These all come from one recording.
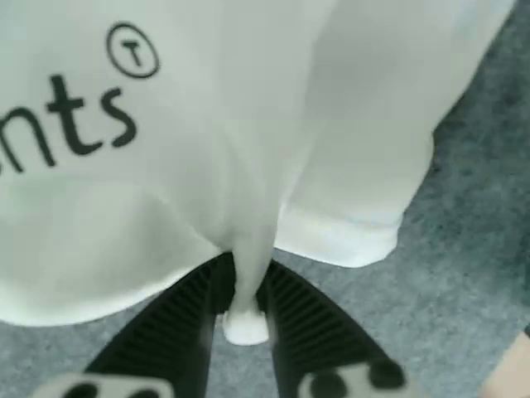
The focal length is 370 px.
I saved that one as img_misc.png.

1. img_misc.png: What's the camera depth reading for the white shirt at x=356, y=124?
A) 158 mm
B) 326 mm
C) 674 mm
A
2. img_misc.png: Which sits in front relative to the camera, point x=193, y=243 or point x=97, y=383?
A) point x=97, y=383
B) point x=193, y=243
A
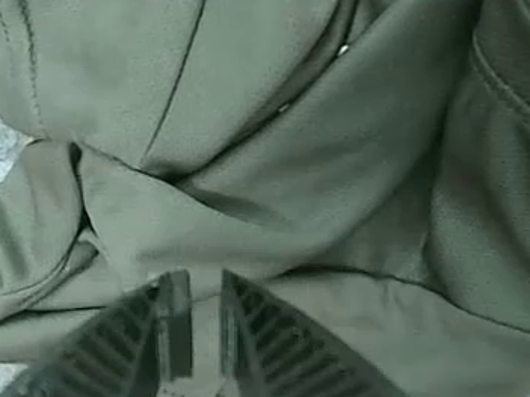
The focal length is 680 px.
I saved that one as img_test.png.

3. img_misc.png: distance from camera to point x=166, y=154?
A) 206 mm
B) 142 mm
B
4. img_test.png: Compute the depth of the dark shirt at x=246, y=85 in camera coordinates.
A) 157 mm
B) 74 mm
A
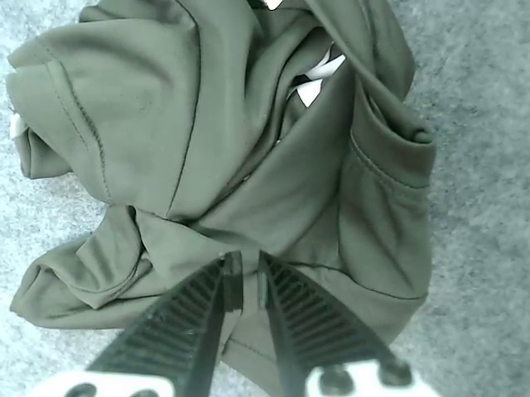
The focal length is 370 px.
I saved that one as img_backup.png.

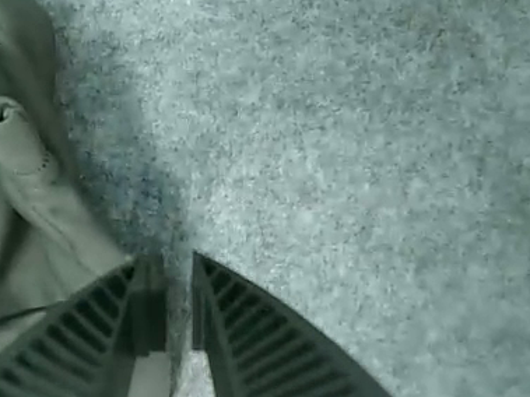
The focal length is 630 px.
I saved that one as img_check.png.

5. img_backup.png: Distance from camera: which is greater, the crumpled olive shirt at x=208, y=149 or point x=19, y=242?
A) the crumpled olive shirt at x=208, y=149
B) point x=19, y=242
B
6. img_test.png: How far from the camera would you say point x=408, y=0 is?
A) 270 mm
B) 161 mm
B
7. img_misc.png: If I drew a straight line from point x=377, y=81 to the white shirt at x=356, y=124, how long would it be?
19 mm
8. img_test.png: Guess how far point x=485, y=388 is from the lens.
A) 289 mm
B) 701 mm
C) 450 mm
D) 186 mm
D
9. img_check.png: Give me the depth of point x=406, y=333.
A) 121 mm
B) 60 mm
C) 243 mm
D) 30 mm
C
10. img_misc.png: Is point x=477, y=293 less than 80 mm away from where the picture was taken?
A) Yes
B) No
B
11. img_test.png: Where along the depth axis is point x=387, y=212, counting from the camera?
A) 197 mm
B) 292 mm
A
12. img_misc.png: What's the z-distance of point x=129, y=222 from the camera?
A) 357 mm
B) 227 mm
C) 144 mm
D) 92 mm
C
